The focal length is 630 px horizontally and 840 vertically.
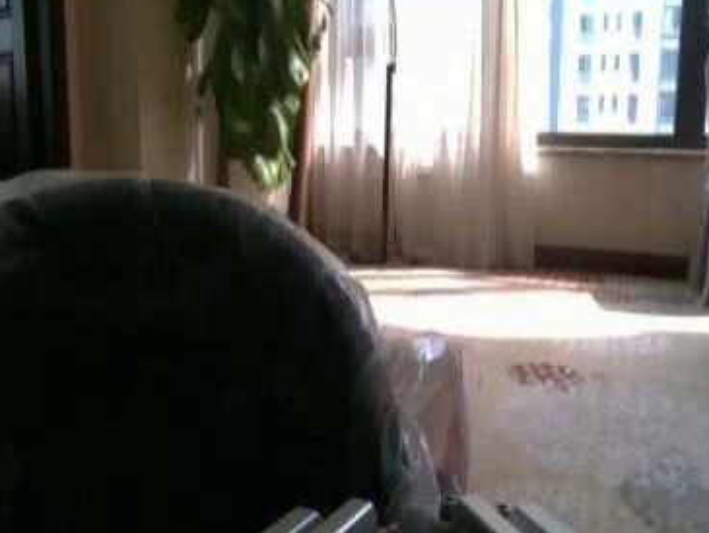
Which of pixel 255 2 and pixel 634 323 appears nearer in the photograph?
pixel 634 323

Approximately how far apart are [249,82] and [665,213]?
2.06 meters

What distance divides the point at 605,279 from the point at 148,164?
2180 millimetres

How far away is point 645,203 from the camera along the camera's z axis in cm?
312.2

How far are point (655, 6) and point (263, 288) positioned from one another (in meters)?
3.46

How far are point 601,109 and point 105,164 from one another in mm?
2483

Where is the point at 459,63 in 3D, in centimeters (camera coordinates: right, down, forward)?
(54.7, -79.9, 334.3)

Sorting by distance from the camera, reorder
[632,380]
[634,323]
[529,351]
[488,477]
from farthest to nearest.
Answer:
1. [634,323]
2. [529,351]
3. [632,380]
4. [488,477]

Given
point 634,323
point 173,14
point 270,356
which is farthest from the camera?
point 173,14

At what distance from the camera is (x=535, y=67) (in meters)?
3.29

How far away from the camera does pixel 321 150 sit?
3.69 meters

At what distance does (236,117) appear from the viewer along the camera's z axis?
9.717ft

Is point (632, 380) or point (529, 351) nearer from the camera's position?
point (632, 380)

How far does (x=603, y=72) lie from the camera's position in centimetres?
329.0

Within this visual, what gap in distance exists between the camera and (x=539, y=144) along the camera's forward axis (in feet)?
10.89

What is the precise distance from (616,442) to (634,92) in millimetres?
2245

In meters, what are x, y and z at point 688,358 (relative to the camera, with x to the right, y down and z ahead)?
(1.037, 0.216, 1.950)

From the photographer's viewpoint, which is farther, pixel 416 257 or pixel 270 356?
pixel 416 257

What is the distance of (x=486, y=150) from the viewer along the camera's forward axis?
3.30 m

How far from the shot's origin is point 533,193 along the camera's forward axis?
329.1 cm

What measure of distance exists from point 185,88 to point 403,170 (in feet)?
3.95

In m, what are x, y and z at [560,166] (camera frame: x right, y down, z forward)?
(1.061, -0.387, 3.275)

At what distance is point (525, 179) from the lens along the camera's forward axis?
3.27 metres
